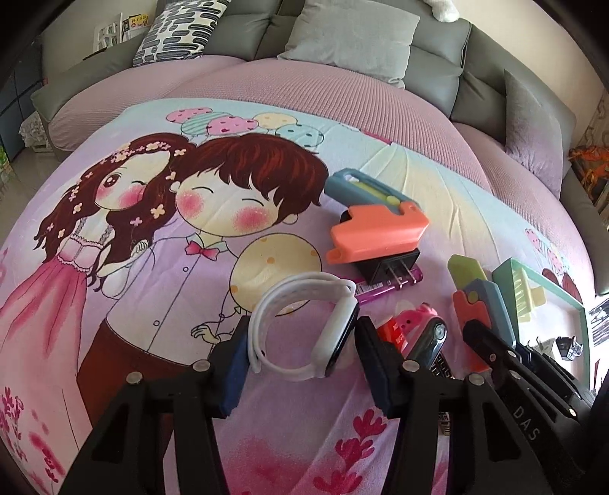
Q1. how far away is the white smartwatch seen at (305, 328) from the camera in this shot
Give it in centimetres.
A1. 14.4 centimetres

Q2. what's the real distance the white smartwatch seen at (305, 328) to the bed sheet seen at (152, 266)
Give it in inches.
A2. 4.6 inches

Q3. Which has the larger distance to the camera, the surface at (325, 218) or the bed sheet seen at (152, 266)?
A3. the surface at (325, 218)

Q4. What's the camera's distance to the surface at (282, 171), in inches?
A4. 8.1 inches

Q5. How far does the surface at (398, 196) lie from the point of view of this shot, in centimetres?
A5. 15.0 centimetres

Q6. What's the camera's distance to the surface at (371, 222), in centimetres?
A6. 12.6 centimetres

